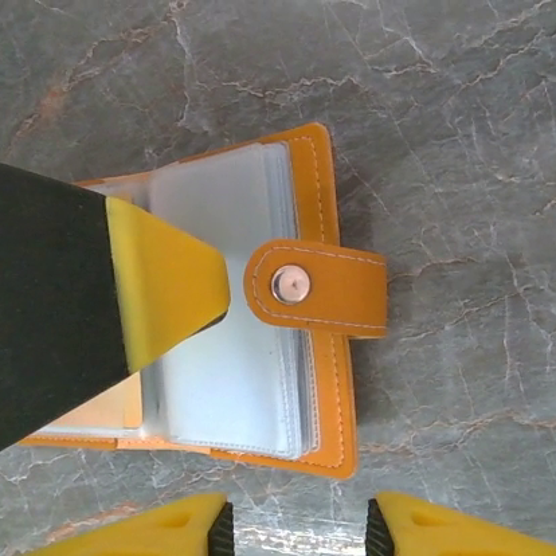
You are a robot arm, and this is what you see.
remaining fingertip advance to the snap strap	57 millimetres
TCP aim correction toward the snap strap	Right 5 millimetres; up 21 millimetres
the holder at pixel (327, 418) approach depth from fingertips	59 millimetres
